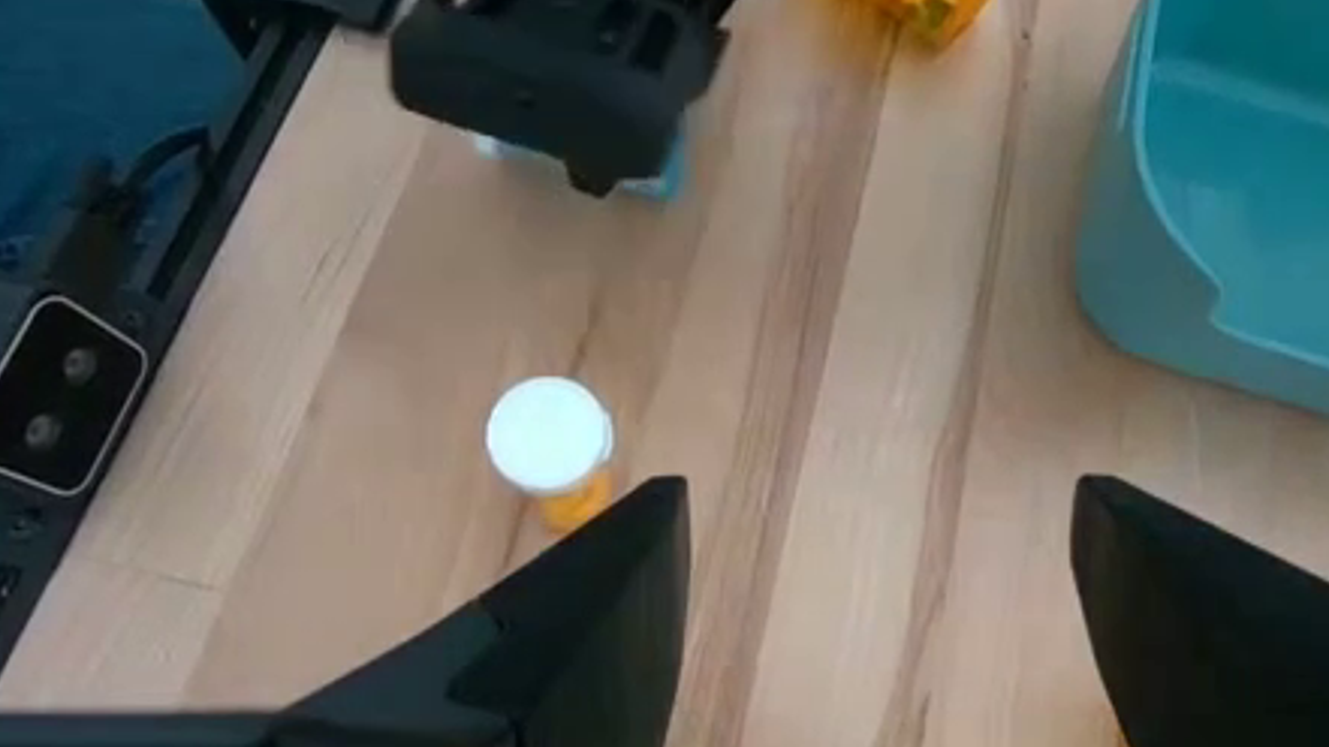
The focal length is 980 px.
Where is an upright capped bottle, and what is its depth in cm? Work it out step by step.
Location: (549, 444)
Edges: (515, 487), (602, 404)
Apparent size = √((602 − 515)² + (487 − 404)²) = 120 px
Real size ≈ 2.6 cm
Depth = focal length × real size ÷ apparent size = 980 × 2.6 ÷ 120 = 21.2 cm
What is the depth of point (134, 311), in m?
0.264
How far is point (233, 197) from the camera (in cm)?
29.6
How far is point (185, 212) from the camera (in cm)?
29.2
